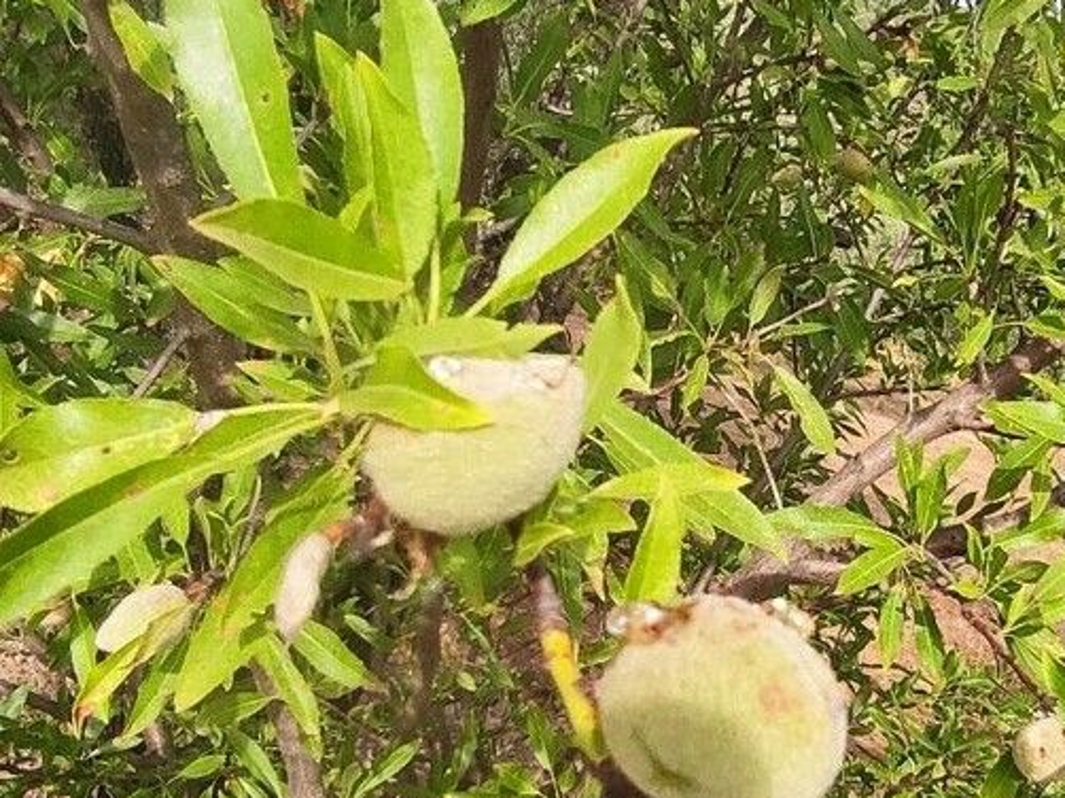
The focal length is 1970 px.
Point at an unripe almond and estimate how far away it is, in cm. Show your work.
Location: (724, 716)
Edge pixels: (609, 665), (839, 767)
Apparent size = √((839 - 609)² + (767 - 665)²) = 252 px
Real size ≈ 3.5 cm
Depth = focal length × real size / apparent size = 1970 × 3.5 / 252 = 27.4 cm
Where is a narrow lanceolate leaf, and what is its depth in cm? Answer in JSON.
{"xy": [421, 64], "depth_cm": 32.9}
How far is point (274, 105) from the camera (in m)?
0.332
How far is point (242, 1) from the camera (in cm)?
33.0
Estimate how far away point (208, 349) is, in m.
0.418
